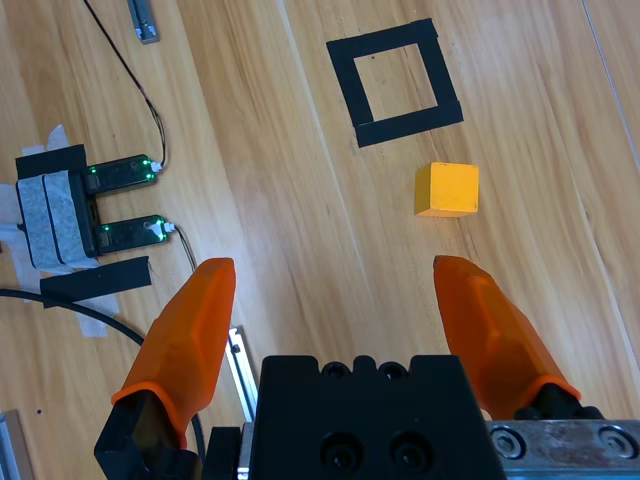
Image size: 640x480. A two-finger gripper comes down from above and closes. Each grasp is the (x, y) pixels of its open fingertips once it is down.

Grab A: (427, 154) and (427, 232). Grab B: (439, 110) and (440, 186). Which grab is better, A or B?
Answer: A

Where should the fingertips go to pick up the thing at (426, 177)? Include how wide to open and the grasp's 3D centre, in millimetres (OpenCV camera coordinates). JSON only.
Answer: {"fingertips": [[402, 163], [475, 224]], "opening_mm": 84, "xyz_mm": [105, -47, 343]}

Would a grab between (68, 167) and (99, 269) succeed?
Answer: Yes

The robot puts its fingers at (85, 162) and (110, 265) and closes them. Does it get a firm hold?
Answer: Yes

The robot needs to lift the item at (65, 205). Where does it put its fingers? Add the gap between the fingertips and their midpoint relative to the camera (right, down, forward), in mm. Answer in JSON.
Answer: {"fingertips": [[93, 161], [94, 269]], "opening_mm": 90, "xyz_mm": [-187, -27, 321]}

